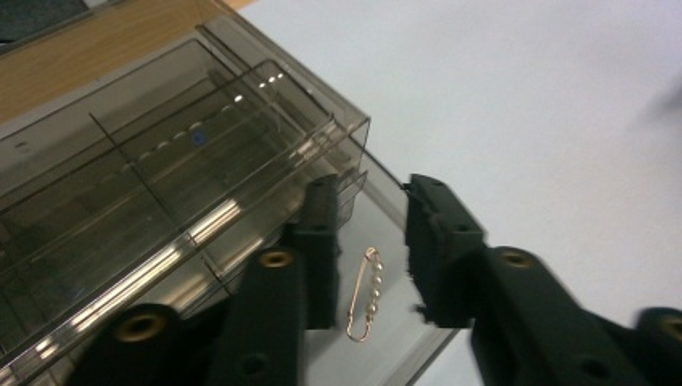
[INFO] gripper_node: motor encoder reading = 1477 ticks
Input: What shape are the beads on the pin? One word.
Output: Round
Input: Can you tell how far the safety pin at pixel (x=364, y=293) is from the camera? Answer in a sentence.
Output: Relative to the camera, the safety pin at pixel (x=364, y=293) sits at a depth of 0.214 metres.
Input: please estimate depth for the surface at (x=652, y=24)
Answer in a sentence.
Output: The camera's distance to the surface at (x=652, y=24) comes out to 0.346 metres.
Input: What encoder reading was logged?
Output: 1477 ticks
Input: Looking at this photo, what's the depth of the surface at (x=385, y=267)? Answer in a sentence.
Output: In this image, the depth of the surface at (x=385, y=267) is roughly 0.222 metres.
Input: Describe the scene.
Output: A black two-fingered gripper reaches toward a small metallic pin with beads along one side. Beside it is a transparent, smoky plastic container with compartments. A plain white surface fills the right side, and some light wood shows at the upper left.
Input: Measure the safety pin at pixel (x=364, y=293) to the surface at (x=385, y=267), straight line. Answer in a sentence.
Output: The actual distance between the safety pin at pixel (x=364, y=293) and the surface at (x=385, y=267) is close to 0.021 metres.
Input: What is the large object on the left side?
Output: It is a transparent, smoky plastic container with compartments.
